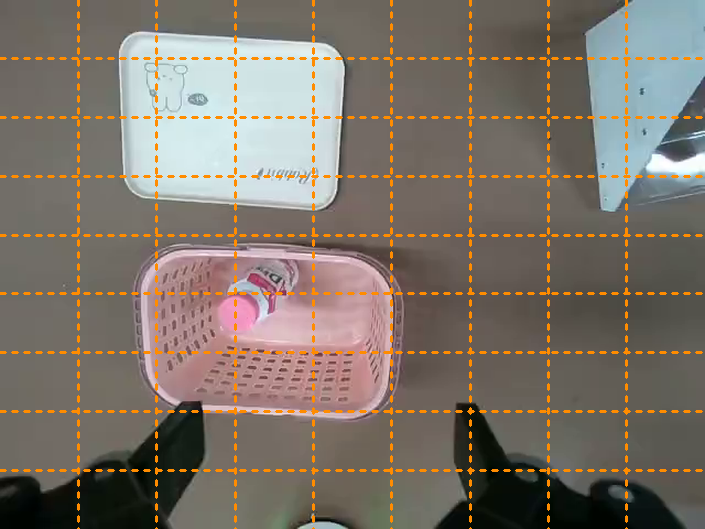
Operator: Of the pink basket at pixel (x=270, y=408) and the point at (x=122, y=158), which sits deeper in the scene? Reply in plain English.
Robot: It's the point at (x=122, y=158).
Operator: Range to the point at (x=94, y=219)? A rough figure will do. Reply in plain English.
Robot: It's roughly 0.63 metres from the lens.
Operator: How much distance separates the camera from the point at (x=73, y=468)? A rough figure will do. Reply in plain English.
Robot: That's 0.72 metres.
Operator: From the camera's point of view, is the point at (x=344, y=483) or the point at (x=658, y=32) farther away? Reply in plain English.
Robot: I'd go with the point at (x=344, y=483).
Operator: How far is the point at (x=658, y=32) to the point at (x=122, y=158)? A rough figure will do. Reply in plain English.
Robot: Roughly 0.68 metres in a straight line.
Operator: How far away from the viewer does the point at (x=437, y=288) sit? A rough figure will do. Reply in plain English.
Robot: I'd estimate 0.64 metres.
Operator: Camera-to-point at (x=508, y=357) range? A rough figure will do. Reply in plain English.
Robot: I'd say 0.65 metres.
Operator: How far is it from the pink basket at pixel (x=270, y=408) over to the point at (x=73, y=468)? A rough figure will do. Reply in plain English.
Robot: Roughly 0.47 metres in a straight line.
